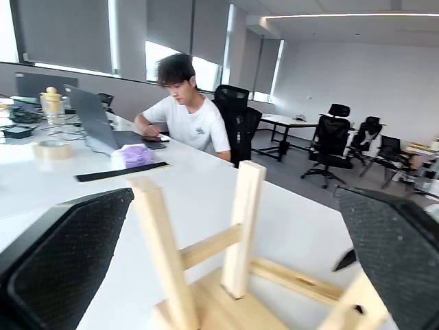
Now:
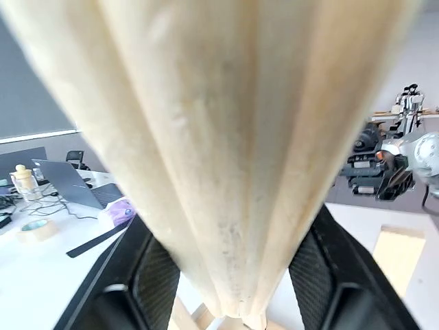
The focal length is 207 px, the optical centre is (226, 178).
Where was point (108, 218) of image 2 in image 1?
[120, 159]
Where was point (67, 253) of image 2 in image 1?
[75, 177]
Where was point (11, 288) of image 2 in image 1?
[15, 190]
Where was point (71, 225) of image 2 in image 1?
[85, 155]
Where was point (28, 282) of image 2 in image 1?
[33, 190]
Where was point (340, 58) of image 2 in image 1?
out of view
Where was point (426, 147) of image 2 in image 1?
out of view
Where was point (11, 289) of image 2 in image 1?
[15, 191]
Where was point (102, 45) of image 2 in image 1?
out of view
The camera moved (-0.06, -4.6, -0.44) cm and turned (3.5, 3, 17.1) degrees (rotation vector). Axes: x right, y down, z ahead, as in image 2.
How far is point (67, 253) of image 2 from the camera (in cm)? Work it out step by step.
Match in image 1: (75, 177)
Lens distortion: small
Without the rotation = (75, 177) rotated by (-3.5, -3, -17.1) degrees = (65, 238)
Parallax in y = 238 − 253 = -15 px
Pixels from centre = 238 − 178 = 60 px
Depth = (focal length × move down − pixels from centre × move ahead) ÷ parallax = (207 × (-4.6) − 60 × (-0.44)) ÷ (-15) = (-952.2 − (-26.4)) ÷ (-15) = -925.8 ÷ (-15) = 61.7 cm
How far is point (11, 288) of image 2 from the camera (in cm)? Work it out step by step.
Match in image 1: (15, 190)
Lens distortion: too large to triangulate
Estimated depth ≈ 49.6 cm
